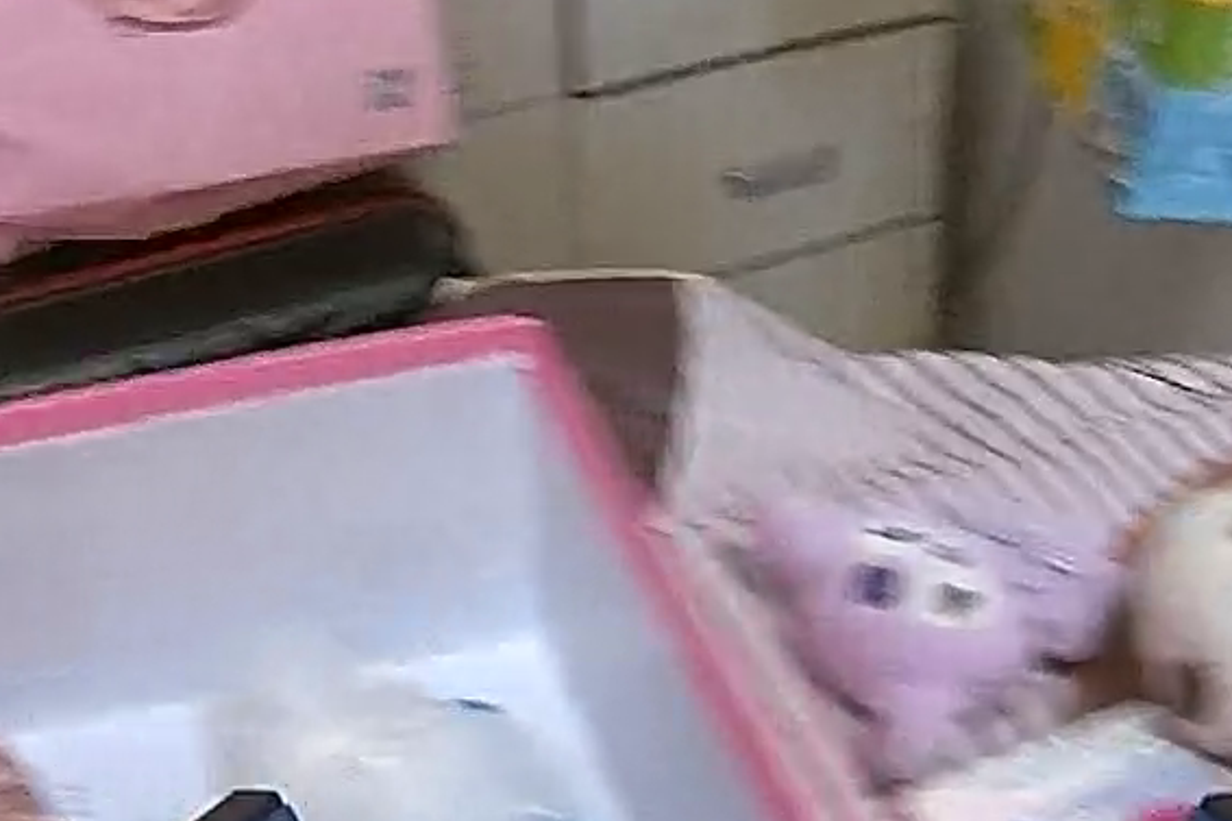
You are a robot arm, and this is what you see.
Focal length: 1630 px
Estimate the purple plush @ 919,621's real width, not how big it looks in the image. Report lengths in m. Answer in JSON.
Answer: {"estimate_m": 0.084}
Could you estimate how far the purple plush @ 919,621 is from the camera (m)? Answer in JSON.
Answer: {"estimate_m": 0.433}
